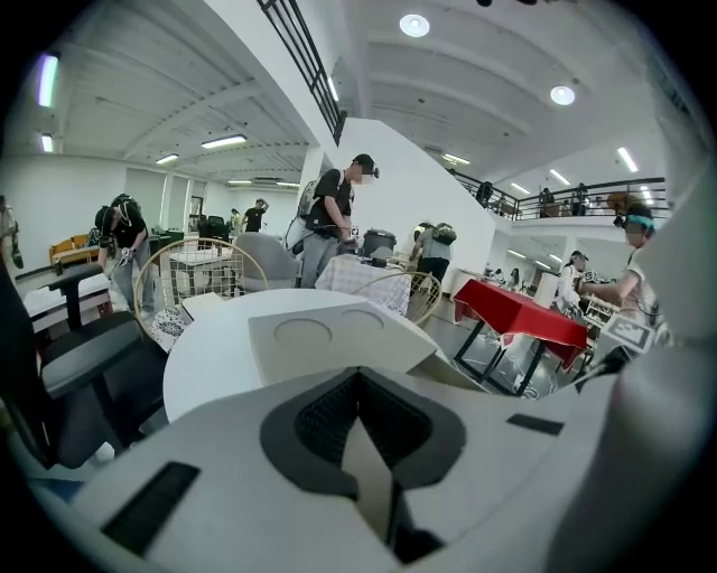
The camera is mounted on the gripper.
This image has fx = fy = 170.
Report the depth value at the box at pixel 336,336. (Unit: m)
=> About 0.24 m
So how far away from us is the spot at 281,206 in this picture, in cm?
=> About 518 cm
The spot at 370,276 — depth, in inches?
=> About 49 in
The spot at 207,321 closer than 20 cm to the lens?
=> No
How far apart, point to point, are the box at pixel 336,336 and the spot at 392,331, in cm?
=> About 10 cm
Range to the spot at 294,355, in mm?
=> About 183 mm
